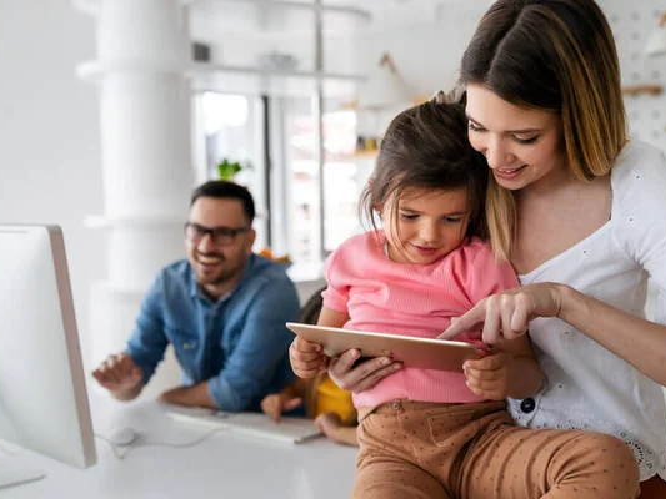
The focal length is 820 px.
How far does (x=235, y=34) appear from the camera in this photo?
5.99m

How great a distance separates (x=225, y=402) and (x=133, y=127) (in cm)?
122

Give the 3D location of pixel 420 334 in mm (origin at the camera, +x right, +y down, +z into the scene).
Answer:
(139, 136, 1295)

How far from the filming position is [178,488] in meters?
1.50

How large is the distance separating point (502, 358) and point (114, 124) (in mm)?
2073

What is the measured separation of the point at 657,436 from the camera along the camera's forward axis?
47.1 inches

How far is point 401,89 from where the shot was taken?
5969mm

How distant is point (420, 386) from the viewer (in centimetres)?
127

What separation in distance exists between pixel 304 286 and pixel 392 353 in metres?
1.95

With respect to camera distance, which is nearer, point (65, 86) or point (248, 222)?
point (248, 222)

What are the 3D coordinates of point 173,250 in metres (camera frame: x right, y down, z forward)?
(-0.57, 0.00, 2.90)

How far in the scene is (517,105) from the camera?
1095 mm

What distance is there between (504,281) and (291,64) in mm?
2523

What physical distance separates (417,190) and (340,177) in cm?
554

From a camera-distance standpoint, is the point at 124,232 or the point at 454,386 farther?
the point at 124,232

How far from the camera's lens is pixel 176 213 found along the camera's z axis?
2914 mm

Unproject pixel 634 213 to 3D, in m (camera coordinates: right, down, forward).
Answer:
(0.42, -0.05, 1.14)

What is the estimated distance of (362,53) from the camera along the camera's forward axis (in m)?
6.56

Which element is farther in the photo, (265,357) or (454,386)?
(265,357)

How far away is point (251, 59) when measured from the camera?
6.16 m

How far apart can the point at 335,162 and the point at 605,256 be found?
224 inches

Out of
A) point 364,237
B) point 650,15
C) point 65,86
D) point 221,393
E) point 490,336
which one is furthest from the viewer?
point 650,15

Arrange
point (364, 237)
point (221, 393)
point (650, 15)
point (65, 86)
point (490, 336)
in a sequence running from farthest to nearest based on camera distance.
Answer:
point (650, 15) > point (65, 86) > point (221, 393) > point (364, 237) > point (490, 336)
